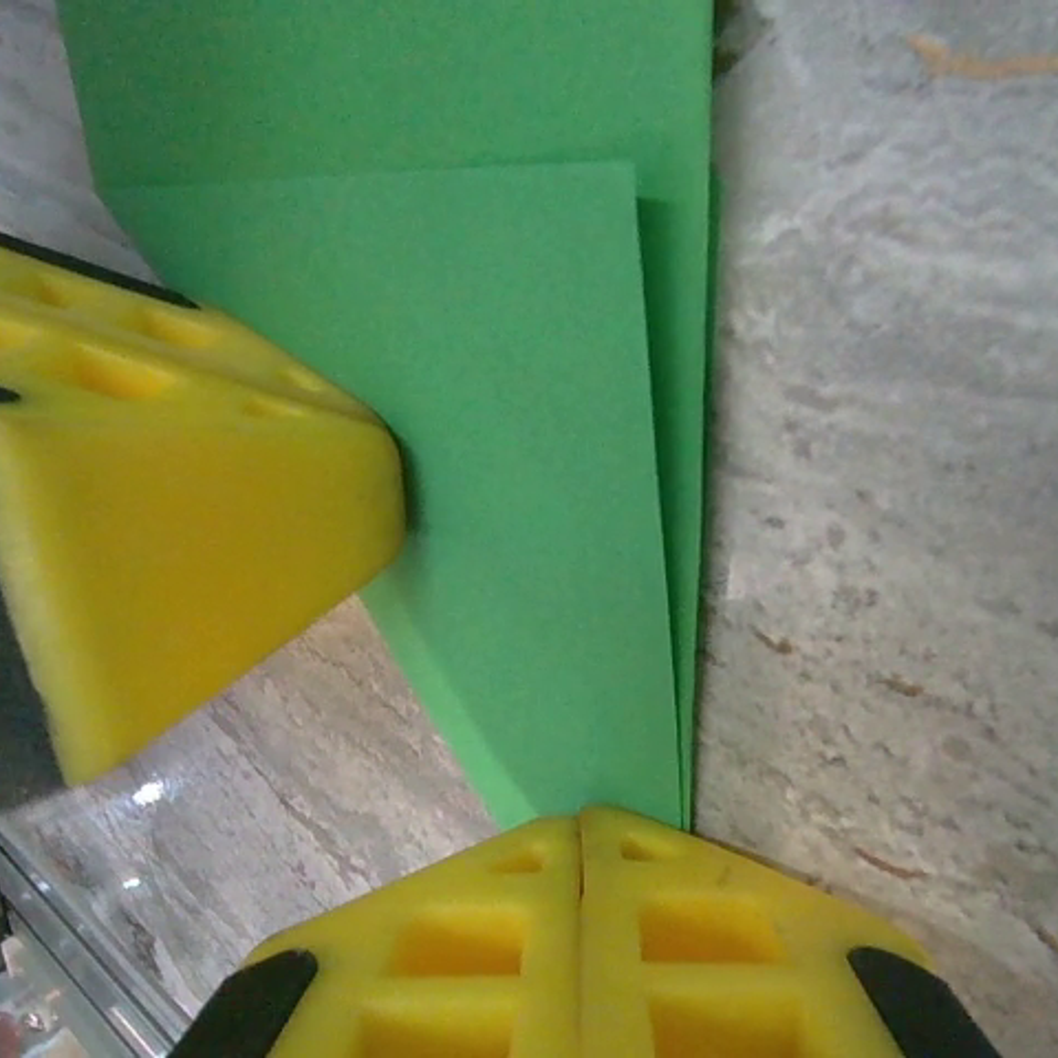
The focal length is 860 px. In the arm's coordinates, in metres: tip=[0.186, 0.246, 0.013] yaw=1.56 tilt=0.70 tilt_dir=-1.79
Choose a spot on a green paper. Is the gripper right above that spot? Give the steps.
Green paper: pixel (197, 89)
Going straight down, the gripper lands at: (597, 844)
Gap right in the image ≈ -0.055 m
Gap up in the image ≈ 0.081 m
Image right, in the arm's axes = (cos(yaw), sin(yaw)) = (cos(1.56), sin(1.56)) = (0.011, 1.000)
Image up, in the arm's axes = (-sin(yaw), cos(yaw)) = (-1.000, 0.011)
Move = gap right × image right + gap up × image up = -0.055 × (0.011, 1.000) + 0.081 × (-1.000, 0.011) = (-0.082, -0.054) m
New position = tip + move = (0.186, 0.246) + (-0.082, -0.054) = (0.104, 0.192) m
Distance to move = √((-0.082)² + (-0.054)²) = 0.098 m
Lined up (within 0.02 m)? 0.098 ≥ 0.02, so no
